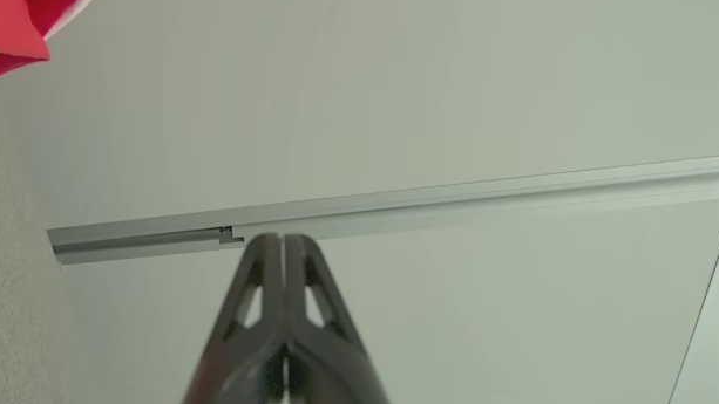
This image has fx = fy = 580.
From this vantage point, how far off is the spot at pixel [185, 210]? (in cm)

69.9 centimeters

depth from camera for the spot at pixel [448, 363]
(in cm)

88.2 centimeters

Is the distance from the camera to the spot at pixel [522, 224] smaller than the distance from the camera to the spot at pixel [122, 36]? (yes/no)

No

